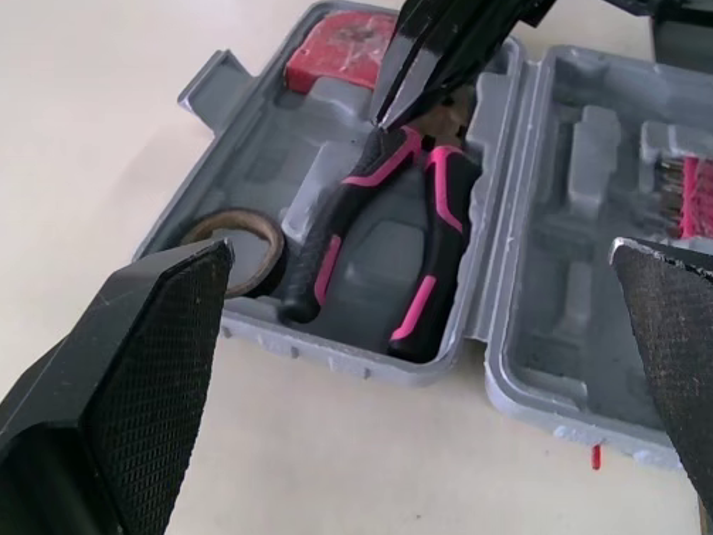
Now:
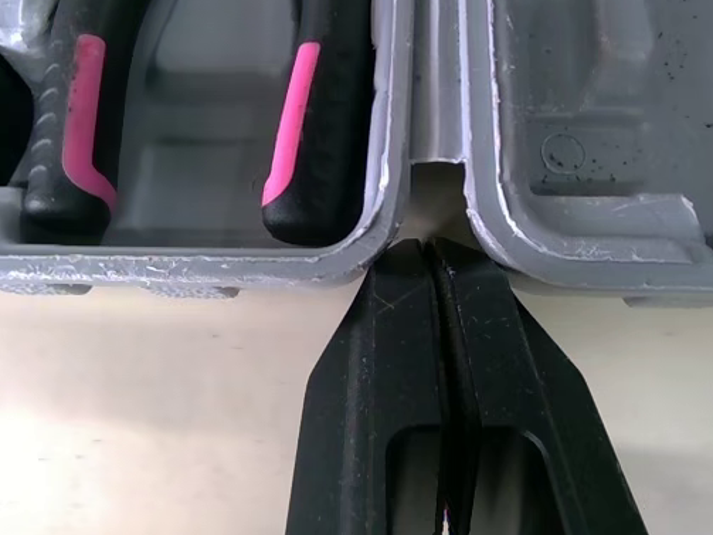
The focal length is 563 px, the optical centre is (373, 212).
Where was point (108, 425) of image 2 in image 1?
[245, 437]
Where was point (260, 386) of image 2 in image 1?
[329, 431]
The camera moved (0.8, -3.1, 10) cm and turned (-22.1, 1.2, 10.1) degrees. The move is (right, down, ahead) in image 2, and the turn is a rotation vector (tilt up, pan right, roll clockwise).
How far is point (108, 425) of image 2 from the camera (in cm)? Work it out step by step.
Same point in image 1: (245, 437)
Lens distortion: small
Corrected for the turn = (245, 437) rotated by (22.1, -1.2, -10.1) degrees = (263, 228)
Parallax in y = 228 - 425 = -197 px
Pixels from centre = 228 - 212 = 16 px
Depth = (focal length · move down - pixels from centre · move ahead) / parallax = (563 · (-3.1) - 16 · 10) / (-197) = (-1745.3 - 160) / (-197) = -1905.3 / (-197) = 9.7 cm
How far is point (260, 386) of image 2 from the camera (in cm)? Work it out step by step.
Same point in image 1: (329, 431)
Lens distortion: small
Corrected for the turn = (329, 431) rotated by (22.1, -1.2, -10.1) degrees = (339, 210)
Parallax in y = 210 - 386 = -176 px
Pixels from centre = 210 - 212 = -2 px
Depth = (focal length · move down - pixels from centre · move ahead) / parallax = (563 · (-3.1) - (-2) · 10) / (-176) = (-1745.3 - (-20)) / (-176) = -1725.3 / (-176) = 9.8 cm
